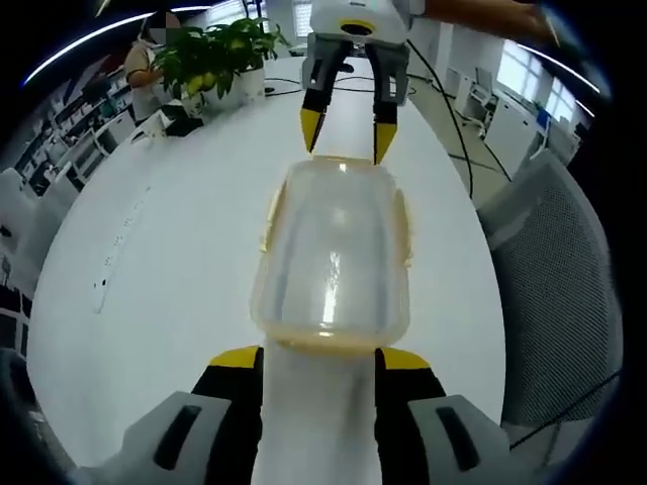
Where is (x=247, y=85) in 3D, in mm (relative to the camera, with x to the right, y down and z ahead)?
(-202, -456, 441)

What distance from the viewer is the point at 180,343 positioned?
7.08 inches

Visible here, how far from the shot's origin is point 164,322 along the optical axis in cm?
19.0

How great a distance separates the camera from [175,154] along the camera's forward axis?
0.384 m

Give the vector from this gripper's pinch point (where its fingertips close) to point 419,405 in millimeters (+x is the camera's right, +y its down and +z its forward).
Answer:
(34, -1, -75)

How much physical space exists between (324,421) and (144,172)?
589mm

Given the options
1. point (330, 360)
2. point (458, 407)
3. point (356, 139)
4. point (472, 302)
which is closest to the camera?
point (458, 407)

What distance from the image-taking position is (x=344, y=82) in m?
0.610

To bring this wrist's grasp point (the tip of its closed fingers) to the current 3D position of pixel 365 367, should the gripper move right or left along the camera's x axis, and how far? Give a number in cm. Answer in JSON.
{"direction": "right", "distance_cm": 4.4}

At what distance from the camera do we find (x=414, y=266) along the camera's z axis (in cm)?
22.6

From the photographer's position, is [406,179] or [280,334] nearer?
[280,334]

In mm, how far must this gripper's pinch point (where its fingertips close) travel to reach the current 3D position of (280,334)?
75

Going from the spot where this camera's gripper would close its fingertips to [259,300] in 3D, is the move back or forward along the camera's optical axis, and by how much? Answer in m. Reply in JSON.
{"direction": "forward", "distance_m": 0.077}

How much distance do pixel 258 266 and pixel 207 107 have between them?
0.578 metres

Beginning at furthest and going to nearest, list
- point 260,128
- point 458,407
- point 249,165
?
point 260,128, point 249,165, point 458,407

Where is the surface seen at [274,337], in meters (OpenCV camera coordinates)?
(-0.043, 0.084, 0.187)

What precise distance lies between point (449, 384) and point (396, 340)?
0.081 meters

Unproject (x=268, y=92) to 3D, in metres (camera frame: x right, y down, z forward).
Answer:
(-0.170, -0.519, 0.555)

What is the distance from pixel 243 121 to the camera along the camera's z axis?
1.423ft

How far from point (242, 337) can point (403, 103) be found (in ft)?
0.905

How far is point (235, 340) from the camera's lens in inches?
7.33

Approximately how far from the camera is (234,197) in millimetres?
287

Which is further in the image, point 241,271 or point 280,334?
point 241,271

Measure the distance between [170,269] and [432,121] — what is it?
301.0cm

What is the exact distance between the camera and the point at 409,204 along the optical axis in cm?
27.5

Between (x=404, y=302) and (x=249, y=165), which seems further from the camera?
(x=249, y=165)

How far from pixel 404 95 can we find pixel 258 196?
0.739 feet
